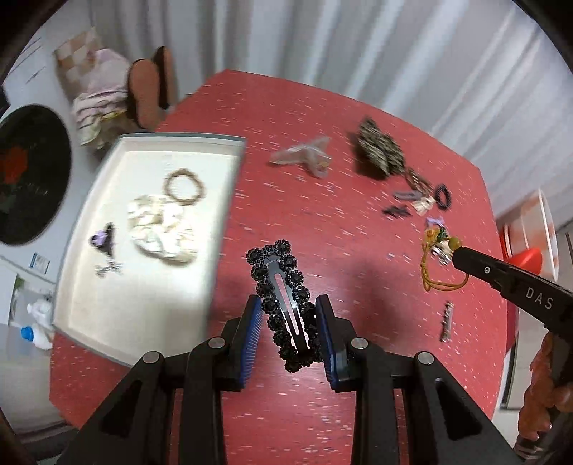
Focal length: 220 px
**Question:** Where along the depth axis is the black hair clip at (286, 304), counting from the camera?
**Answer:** 12.4 cm.

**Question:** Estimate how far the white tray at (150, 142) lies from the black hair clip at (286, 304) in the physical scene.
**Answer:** 30.7 cm.

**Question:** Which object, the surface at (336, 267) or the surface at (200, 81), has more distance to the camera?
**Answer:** The surface at (200, 81).

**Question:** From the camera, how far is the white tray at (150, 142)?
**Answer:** 25.7 cm.

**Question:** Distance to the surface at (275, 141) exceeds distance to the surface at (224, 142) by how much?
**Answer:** 5.0 cm.

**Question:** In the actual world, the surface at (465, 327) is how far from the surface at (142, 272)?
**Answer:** 45.6 cm.

